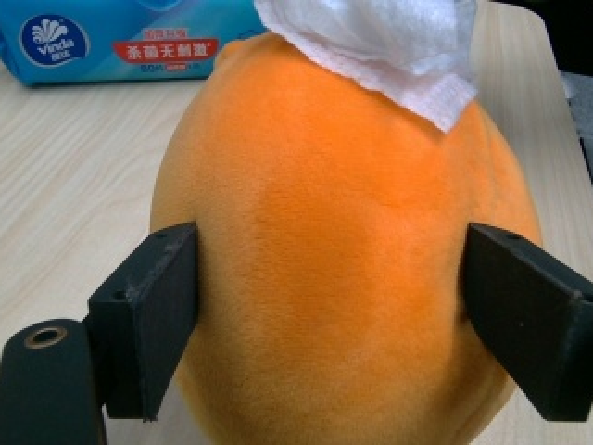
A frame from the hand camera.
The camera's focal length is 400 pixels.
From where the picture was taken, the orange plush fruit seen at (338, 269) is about 81 mm away.
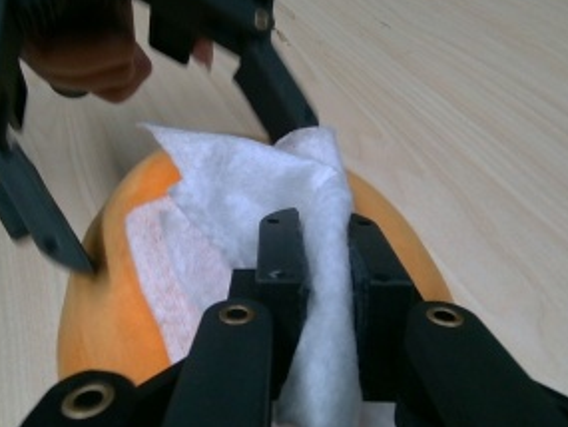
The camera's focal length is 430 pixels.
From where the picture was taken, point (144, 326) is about 90 mm away.
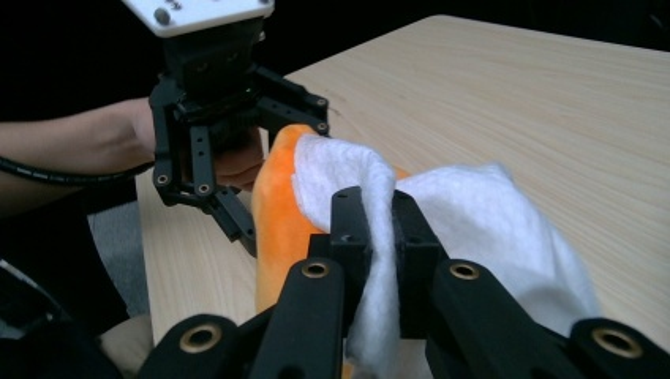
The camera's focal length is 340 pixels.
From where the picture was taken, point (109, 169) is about 308 mm away.
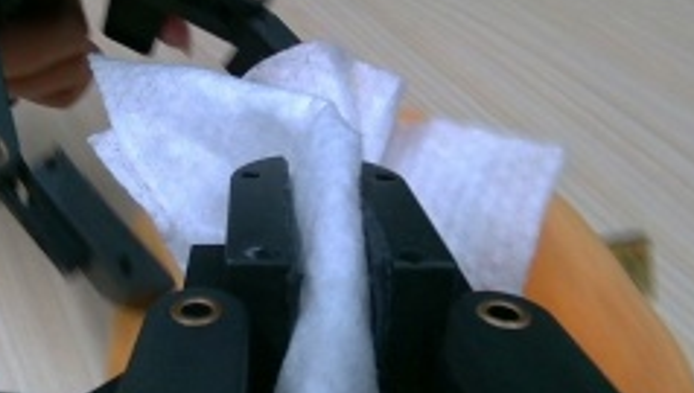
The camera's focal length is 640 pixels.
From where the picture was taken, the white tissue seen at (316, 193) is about 93 mm away.
